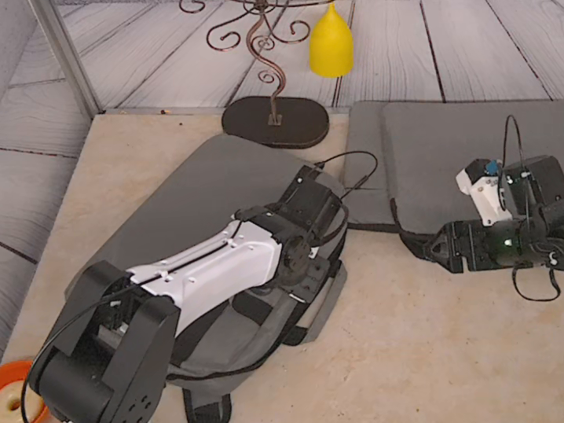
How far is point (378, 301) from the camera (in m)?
0.96
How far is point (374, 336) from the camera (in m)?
0.92
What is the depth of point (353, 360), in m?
0.90
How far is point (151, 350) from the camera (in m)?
0.47
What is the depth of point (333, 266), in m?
0.96
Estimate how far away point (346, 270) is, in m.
1.00
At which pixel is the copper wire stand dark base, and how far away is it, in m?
(272, 121), 1.191 m
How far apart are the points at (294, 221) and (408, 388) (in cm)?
33.3
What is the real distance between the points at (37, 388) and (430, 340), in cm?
58.4
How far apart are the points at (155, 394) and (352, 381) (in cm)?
43.9
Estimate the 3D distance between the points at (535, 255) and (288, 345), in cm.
40.2
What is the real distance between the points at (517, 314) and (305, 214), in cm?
42.1
